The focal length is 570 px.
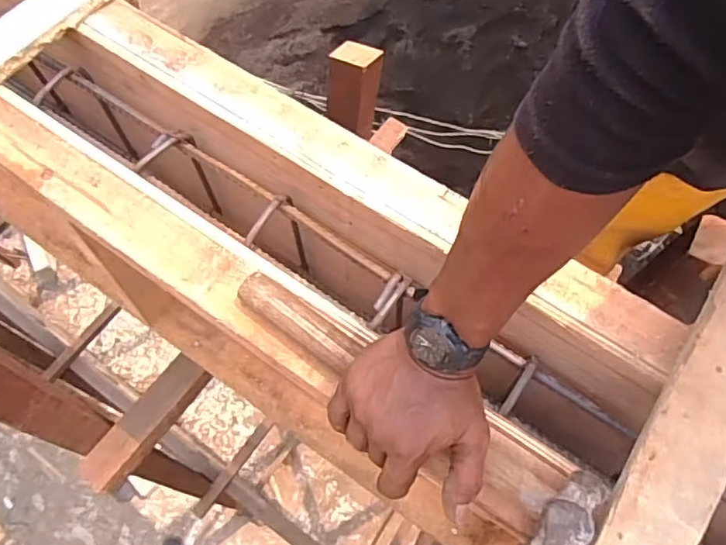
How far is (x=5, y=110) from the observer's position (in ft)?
1.906

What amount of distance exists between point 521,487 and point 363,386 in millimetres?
137

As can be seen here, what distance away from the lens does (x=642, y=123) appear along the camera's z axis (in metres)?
0.242

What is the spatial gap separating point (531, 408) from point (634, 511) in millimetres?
237

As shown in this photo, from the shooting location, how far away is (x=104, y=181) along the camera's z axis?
21.53 inches

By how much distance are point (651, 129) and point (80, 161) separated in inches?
20.07

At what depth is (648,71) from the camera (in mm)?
228

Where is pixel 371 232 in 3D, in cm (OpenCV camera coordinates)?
(0.8, -4.2, 58.7)

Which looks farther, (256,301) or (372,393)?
(256,301)

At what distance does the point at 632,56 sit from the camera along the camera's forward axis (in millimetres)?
229

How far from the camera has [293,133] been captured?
58.1 cm

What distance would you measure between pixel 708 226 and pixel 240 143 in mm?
545

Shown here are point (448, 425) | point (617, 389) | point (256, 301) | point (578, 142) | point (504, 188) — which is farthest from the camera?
point (617, 389)

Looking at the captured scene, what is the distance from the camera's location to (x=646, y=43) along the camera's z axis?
8.81 inches

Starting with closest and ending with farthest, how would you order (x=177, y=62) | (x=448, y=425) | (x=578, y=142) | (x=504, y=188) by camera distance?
1. (x=578, y=142)
2. (x=504, y=188)
3. (x=448, y=425)
4. (x=177, y=62)

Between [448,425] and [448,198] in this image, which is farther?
[448,198]

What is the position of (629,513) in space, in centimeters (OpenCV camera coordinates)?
(19.5, 17.6, 43.0)

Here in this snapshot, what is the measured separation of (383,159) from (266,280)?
0.181 meters

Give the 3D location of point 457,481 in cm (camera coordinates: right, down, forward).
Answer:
(6.7, 14.8, 41.2)

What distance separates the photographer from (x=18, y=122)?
57.3 centimetres

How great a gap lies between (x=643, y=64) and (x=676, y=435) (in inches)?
13.19

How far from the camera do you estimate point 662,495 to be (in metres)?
0.436

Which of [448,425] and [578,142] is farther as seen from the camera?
[448,425]
